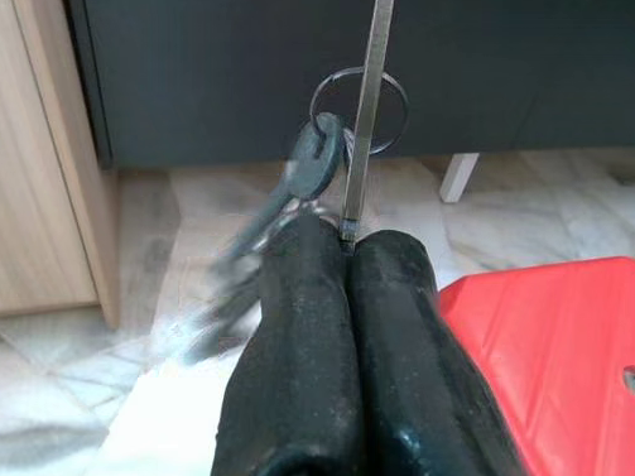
Input: camera-to-point at (173, 267) minus camera-to-point at (629, 408)? Answer in a sentence.
Output: It's 22.2 in farther away.
Input: Estimate how far from the lens the point at (62, 399) is. Answer in a sentence.
Output: I'd say 30.0 in.
Input: Which would the camera see as farther away: the point at (100, 274) or the point at (625, 243)? Answer in a sentence.
Output: The point at (625, 243) sits farther back.
Input: Let me check the distance from the point at (41, 224) to the point at (629, 408). Tell me briefly.
Output: ~26.3 in
Input: Estimate the camera's range to the point at (68, 441). Tell me briefly.
Output: Approximately 28.5 in.
Input: Is the point at (41, 224) out past 13 in from the camera? Write 1 for yes and 0 for no.
Output: 1
Input: Quick check: how far is the point at (100, 274) from the point at (173, 267)? Tell me briefly.
Output: roughly 8.5 in
